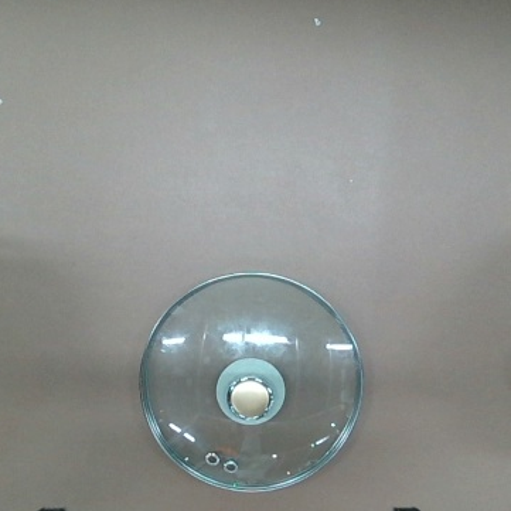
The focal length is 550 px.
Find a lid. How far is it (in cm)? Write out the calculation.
Position in the image: (251, 378)
Endpoints: (140, 382), (361, 382)
Apparent span = 361 - 140 = 221 px
Physical span ≈ 23.8 cm
Distance = focal length × physical span / apparent span = 550 × 23.8 / 221 = 59.2 cm
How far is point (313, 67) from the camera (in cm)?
56.3
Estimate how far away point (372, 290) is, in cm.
58.7
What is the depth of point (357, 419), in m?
0.601
